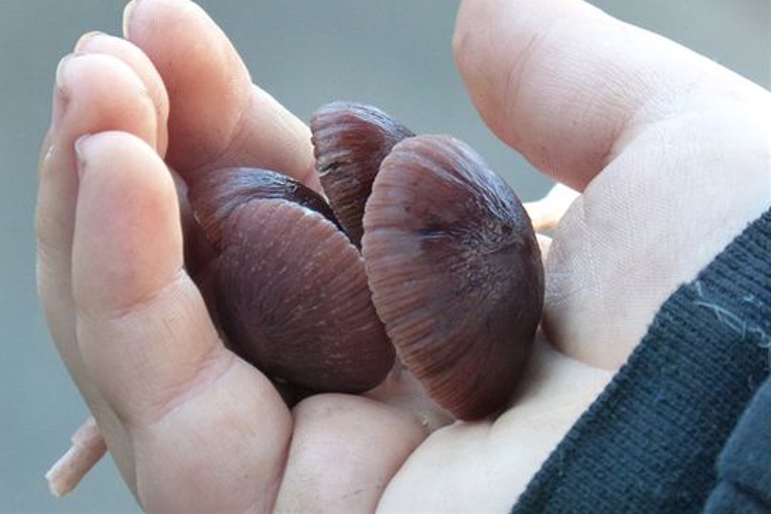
<question>Need the farther of the mushroom stem near (77, 459) and the brown mushroom near (453, 272) from the camera.</question>
<answer>the mushroom stem</answer>
<question>how wide the mushroom stem near (77, 459) is? Measure in millimeters.</question>
<answer>roughly 4 mm</answer>
